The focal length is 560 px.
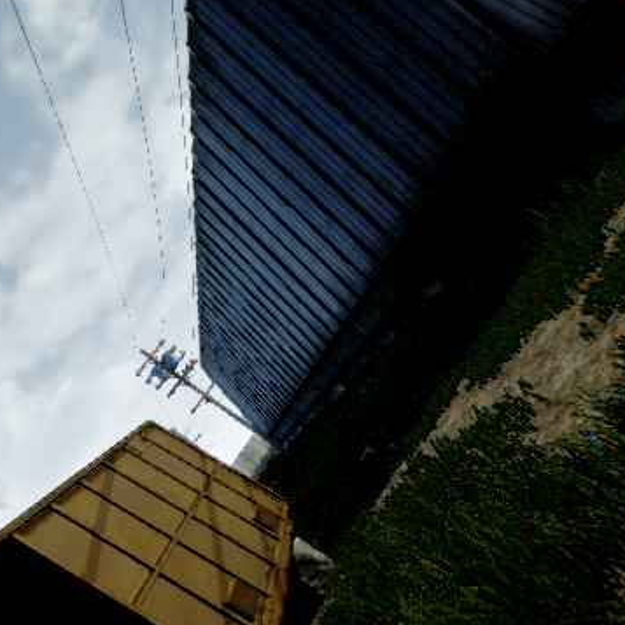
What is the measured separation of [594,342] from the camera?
20.0 ft

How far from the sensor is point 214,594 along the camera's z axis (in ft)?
22.7

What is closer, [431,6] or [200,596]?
[200,596]

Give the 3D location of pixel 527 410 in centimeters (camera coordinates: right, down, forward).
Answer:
(225, 106, 626)

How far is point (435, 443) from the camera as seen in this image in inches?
354

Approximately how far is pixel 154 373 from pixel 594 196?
2141 cm

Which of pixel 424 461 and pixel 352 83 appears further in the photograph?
pixel 352 83

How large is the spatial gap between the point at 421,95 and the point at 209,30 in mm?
7981

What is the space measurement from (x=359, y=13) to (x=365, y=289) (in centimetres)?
947

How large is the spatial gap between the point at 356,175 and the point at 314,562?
11002 millimetres

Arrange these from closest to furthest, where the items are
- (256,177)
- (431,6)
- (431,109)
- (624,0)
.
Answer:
(624,0)
(431,6)
(431,109)
(256,177)

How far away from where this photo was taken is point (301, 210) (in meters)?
20.2

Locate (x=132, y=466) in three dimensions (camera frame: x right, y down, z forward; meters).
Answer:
(-2.98, 2.53, 8.82)

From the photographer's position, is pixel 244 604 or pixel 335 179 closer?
pixel 244 604

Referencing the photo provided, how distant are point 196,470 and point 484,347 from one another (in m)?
5.41

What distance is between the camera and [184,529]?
7.93m

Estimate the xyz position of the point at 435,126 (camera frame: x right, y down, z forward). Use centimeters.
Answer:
(271, -423, 1329)

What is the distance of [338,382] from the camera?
2878cm

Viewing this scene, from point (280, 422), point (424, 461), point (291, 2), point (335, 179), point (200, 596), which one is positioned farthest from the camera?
point (280, 422)

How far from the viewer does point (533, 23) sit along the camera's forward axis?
11.6 m

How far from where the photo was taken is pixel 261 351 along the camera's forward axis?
35707mm

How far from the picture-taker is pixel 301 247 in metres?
22.1

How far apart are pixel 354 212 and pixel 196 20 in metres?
7.73
